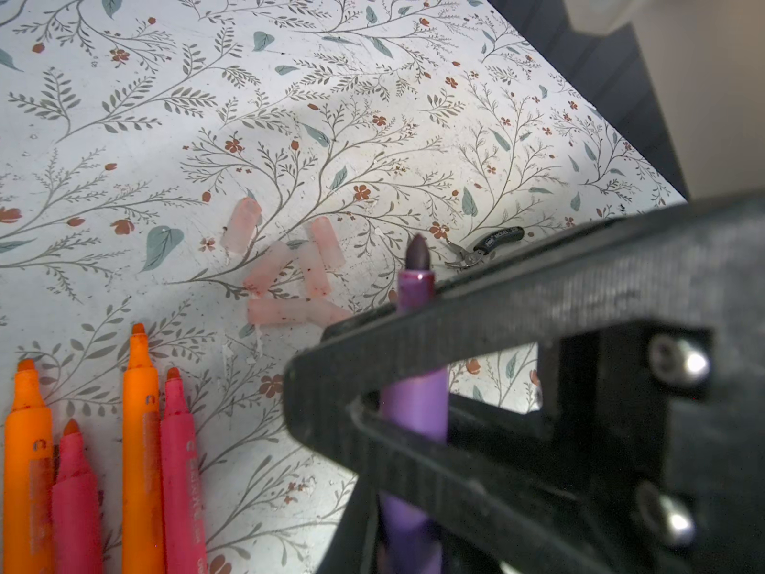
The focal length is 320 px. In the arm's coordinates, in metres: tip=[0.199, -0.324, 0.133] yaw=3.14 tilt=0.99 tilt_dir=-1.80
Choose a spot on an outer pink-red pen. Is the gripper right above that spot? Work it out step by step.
Outer pink-red pen: pixel (184, 535)
Going straight down, the gripper lands at: (345, 469)
Gap right in the image: about -0.075 m
Gap up in the image: about -0.025 m
Image right, in the arm's axes = (cos(yaw), sin(yaw)) = (cos(3.14), sin(3.14)) = (-1.000, 0.002)
Image up, in the arm's axes = (-sin(yaw), cos(yaw)) = (-0.002, -1.000)
Move = gap right * image right + gap up * image up = -0.075 * (-1.000, 0.002) + (-0.025) * (-0.002, -1.000) = (0.075, 0.025) m
New position = tip + move = (0.199, -0.324) + (0.075, 0.025) = (0.274, -0.299) m
Length of the move = sqrt(0.075^2 + 0.025^2) = 0.079 m
Lined up (within 0.02 m)? 0.079 >= 0.02, so no
